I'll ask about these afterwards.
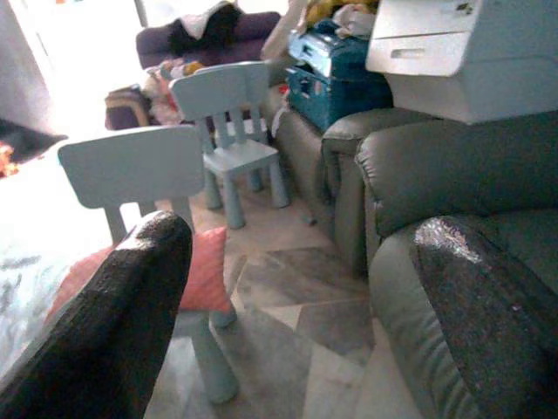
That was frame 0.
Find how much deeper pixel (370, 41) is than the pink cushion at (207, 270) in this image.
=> Roughly 17.3 cm
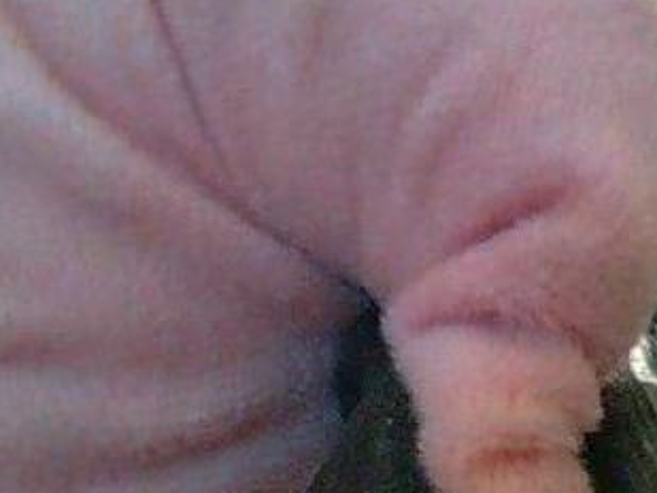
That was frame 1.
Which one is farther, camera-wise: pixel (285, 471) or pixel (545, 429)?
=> Pixel (285, 471)
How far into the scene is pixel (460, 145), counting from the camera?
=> Roughly 7.3 cm
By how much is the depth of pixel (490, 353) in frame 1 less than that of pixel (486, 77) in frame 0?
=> 63.9 cm
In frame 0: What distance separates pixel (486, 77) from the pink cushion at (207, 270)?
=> Roughly 70.0 cm
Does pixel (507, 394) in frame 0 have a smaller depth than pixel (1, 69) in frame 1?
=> Yep
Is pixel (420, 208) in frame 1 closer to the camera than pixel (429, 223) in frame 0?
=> Yep
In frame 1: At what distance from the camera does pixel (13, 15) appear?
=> Roughly 10.5 cm
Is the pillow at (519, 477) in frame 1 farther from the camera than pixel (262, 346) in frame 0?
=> Nope
